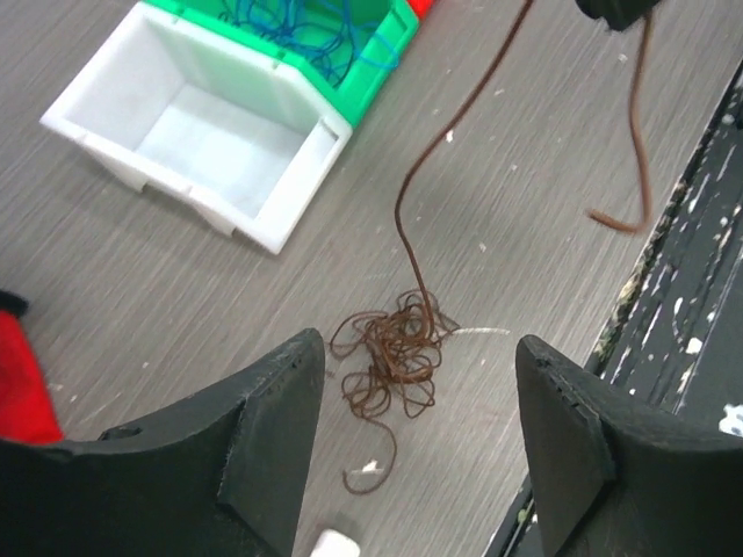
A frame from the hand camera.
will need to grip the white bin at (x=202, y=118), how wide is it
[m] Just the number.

0.123

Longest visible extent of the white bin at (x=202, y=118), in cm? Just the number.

18.7

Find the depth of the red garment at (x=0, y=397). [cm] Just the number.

36.0

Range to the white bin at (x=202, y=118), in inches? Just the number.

17.3

